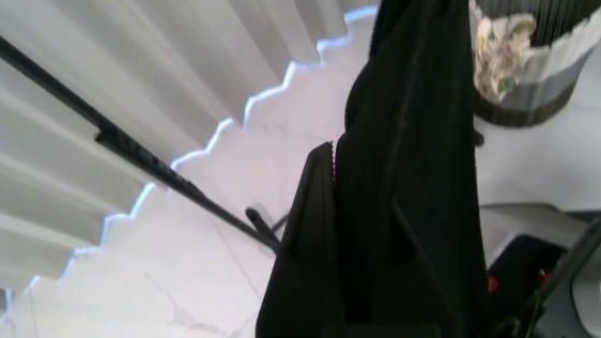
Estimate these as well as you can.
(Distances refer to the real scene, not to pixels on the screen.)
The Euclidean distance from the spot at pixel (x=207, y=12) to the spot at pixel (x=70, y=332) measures 1.21 metres.
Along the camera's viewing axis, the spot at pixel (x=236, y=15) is 1.14 metres out.
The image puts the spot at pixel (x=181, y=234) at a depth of 1.29 metres.
